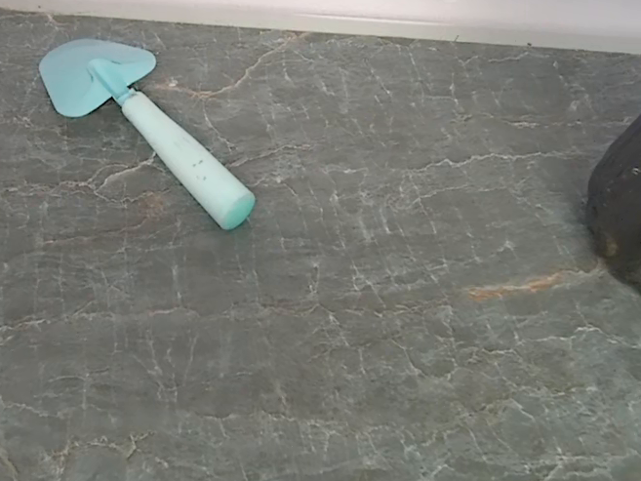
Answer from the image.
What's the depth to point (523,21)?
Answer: The depth is 50 centimeters.
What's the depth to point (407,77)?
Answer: The depth is 46 centimeters.
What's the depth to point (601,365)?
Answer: The depth is 37 centimeters.
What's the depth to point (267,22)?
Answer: The depth is 48 centimeters.
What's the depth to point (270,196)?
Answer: The depth is 40 centimeters.
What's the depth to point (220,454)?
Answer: The depth is 32 centimeters.
